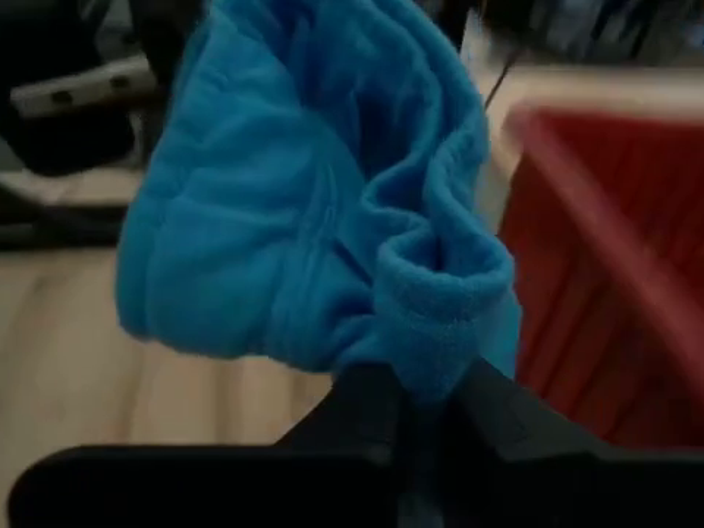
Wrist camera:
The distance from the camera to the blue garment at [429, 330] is 8 cm.
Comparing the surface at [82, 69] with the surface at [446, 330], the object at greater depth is the surface at [82, 69].
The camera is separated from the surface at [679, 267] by 49 cm.
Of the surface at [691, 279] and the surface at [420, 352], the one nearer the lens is the surface at [420, 352].
